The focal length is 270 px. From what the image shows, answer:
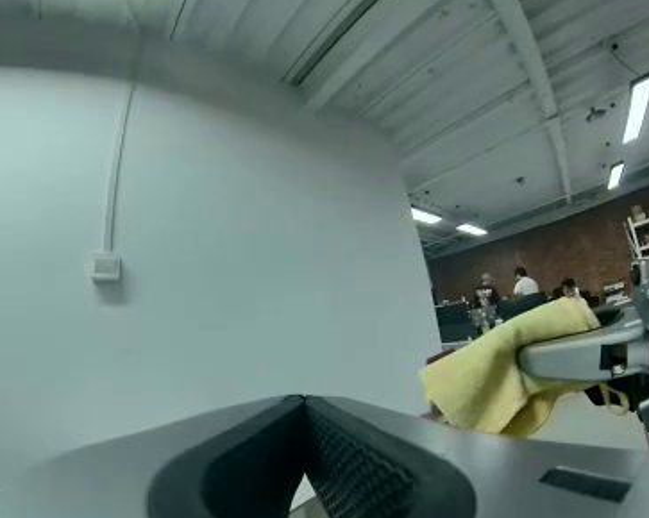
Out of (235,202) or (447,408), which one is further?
(235,202)

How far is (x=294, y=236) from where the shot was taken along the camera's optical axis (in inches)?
47.49

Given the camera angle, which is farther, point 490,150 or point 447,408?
point 490,150

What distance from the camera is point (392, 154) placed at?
2.12 m

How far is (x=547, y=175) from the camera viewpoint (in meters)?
3.31

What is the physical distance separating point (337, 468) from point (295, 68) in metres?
1.83

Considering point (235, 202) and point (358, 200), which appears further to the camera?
point (358, 200)

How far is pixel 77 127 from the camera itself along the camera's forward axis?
689 mm

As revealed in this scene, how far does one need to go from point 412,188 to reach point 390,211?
1653mm

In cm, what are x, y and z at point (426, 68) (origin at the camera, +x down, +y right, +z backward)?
(-127.3, 69.3, -155.3)

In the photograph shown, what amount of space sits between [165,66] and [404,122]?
5.890ft

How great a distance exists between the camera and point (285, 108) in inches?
56.08

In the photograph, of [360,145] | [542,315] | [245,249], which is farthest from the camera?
[360,145]

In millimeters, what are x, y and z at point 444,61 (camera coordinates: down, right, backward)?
(-1302, 802, -1493)

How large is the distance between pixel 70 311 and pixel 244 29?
1.48 meters

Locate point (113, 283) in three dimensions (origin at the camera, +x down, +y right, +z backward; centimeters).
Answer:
(7.2, -64.2, -69.0)

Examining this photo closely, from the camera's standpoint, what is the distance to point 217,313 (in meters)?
0.89

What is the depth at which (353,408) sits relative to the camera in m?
0.10

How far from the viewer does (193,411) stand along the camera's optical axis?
73.7 centimetres

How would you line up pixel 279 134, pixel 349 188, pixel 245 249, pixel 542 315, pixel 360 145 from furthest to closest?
1. pixel 360 145
2. pixel 349 188
3. pixel 279 134
4. pixel 245 249
5. pixel 542 315

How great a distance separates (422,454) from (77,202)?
1.03 meters

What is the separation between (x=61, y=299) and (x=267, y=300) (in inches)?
27.51

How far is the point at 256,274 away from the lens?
1.03m
